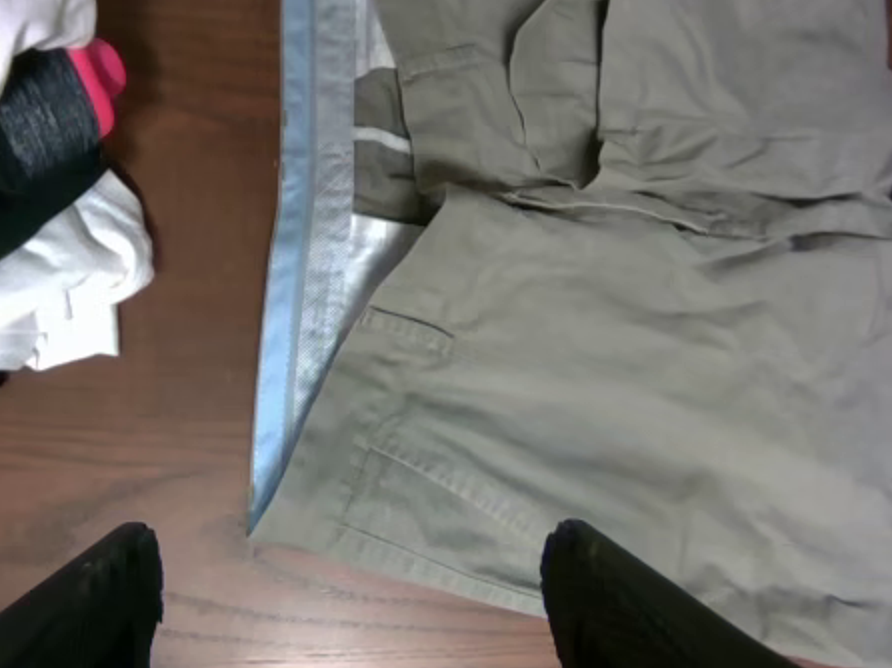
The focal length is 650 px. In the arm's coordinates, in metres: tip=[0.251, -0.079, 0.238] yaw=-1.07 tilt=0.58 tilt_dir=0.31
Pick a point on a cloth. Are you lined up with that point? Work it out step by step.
Cloth: pixel (659, 357)
Spot straight below the gripper: (294, 443)
Offset right in the image ≈ 0.206 m
Offset up in the image ≈ 0.050 m
Image right, in the arm's axes = (cos(yaw), sin(yaw)) = (cos(-1.07), sin(-1.07)) = (0.480, -0.877)
Image up, in the arm's axes = (-sin(yaw), cos(yaw)) = (0.877, 0.480)
Move = offset right · image right + offset up · image up = 0.206 · (0.480, -0.877) + 0.050 · (0.877, 0.480) = (0.143, -0.157) m
Target = tip + move = (0.251, -0.079) + (0.143, -0.157) = (0.394, -0.236) m
Length of the move = √(0.143² + (-0.157)²) = 0.212 m
Lined up (within 0.02 m)? 0.212 ≥ 0.02, so no
